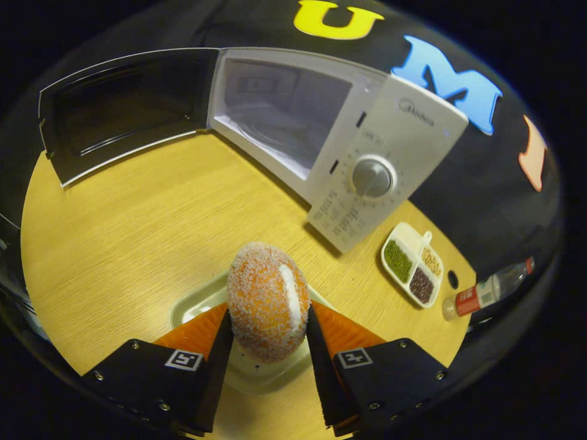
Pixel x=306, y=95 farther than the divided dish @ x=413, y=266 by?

About 11.7 cm further away.

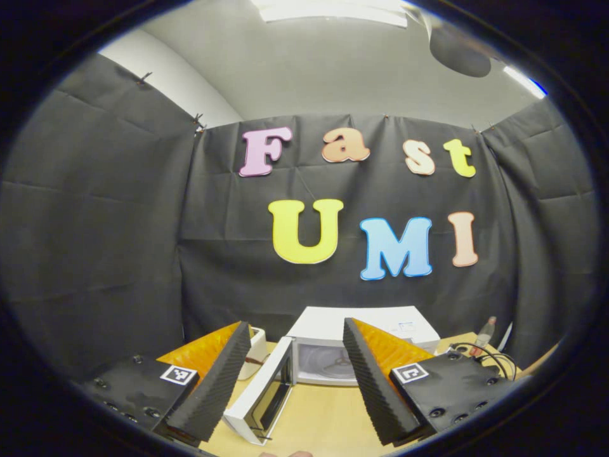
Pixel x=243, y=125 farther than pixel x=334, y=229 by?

About 22.7 cm further away.

